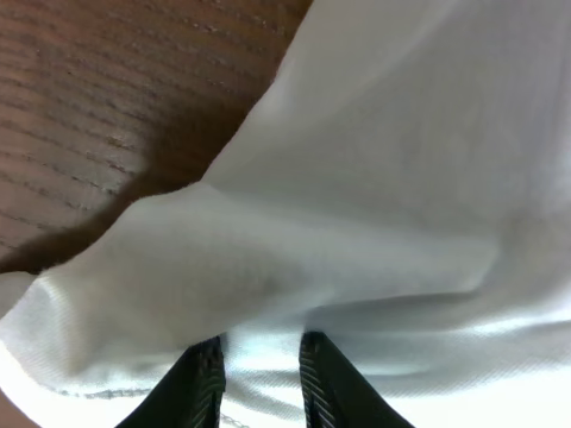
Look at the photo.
> please estimate depth for the spot at 246,25
Reply in plain English.
The depth of the spot at 246,25 is 7.4 centimetres.
> Between the spot at 503,233 and the spot at 499,113, what's the distance? Reply in plain English.
The Euclidean distance from the spot at 503,233 to the spot at 499,113 measures 2.6 centimetres.
> What's the range from the camera to the spot at 503,233? Reply in plain English.
The estimated depth of the spot at 503,233 from the camera is 8.6 centimetres.
> From where this photo was taken, how far away is the spot at 271,379? Reply in plain English.
The z-distance from the camera to the spot at 271,379 is 9.5 centimetres.
> If you measured straight from the spot at 271,379 to the spot at 246,25 with a ruler, what would you get? Reply in plain English.
The distance of the spot at 271,379 from the spot at 246,25 is about 8.0 centimetres.
> Please compute the straight-line distance between the spot at 239,325 and the spot at 63,232. Reply in plain English.
The distance of the spot at 239,325 from the spot at 63,232 is about 4.5 centimetres.
